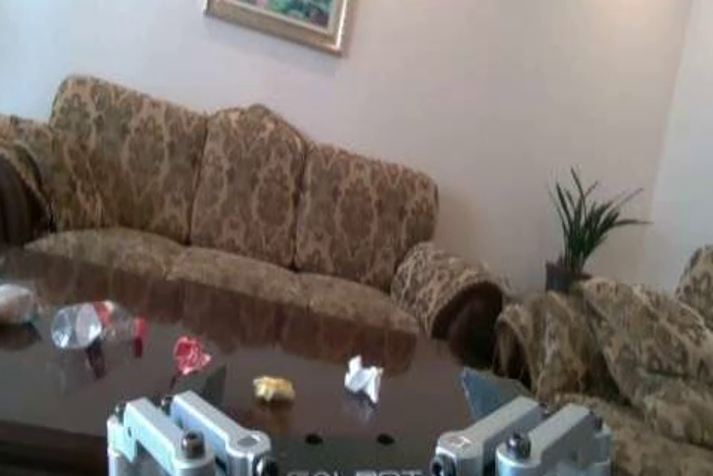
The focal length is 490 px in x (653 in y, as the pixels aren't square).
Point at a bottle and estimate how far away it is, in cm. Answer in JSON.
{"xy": [78, 324], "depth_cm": 90.5}
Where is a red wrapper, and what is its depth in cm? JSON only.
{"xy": [194, 352], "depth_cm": 90.8}
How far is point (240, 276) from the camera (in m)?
1.941
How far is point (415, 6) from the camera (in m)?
2.860
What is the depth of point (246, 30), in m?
2.740
